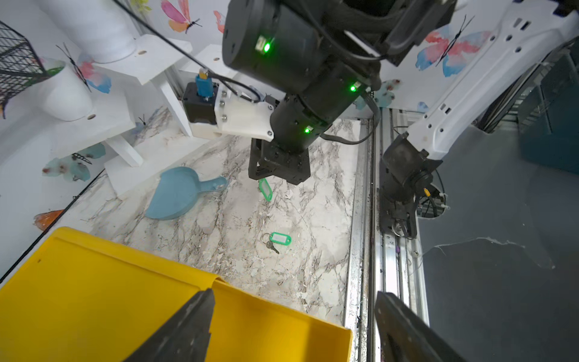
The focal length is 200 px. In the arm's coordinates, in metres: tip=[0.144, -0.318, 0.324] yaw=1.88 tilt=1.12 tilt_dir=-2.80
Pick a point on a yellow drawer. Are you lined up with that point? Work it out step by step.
Yellow drawer: at (109, 297)
Where the gripper would land if lowered straight down: (305, 336)
Offset right in the picture ≈ -0.174 m
Offset up in the picture ≈ 0.019 m
Picture right, in the arm's axes = (cos(yaw), sin(yaw)) = (cos(1.88), sin(1.88)) = (-0.304, 0.953)
Picture up, in the arm's axes = (-sin(yaw), cos(yaw)) = (-0.953, -0.304)
Move = offset right × picture right + offset up × picture up = -0.174 × (-0.304, 0.953) + 0.019 × (-0.953, -0.304) = (0.035, -0.172) m
Target = tip + move = (0.144, -0.318) + (0.035, -0.172) = (0.179, -0.490) m
Distance to move = √(0.035² + (-0.172)²) = 0.176 m
Lined up (within 0.02 m)? 0.176 ≥ 0.02, so no
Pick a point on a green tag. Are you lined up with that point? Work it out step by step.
Green tag: at (265, 189)
Where the gripper would land if lowered straight down: (305, 336)
Offset right in the picture ≈ -0.064 m
Offset up in the picture ≈ 0.210 m
Picture right, in the arm's axes = (cos(yaw), sin(yaw)) = (cos(1.88), sin(1.88)) = (-0.304, 0.953)
Picture up, in the arm's axes = (-sin(yaw), cos(yaw)) = (-0.953, -0.304)
Move = offset right × picture right + offset up × picture up = -0.064 × (-0.304, 0.953) + 0.210 × (-0.953, -0.304) = (-0.181, -0.125) m
Target = tip + move = (0.144, -0.318) + (-0.181, -0.125) = (-0.037, -0.443) m
Distance to move = √((-0.181)² + (-0.125)²) = 0.220 m
Lined up (within 0.02 m)? 0.220 ≥ 0.02, so no
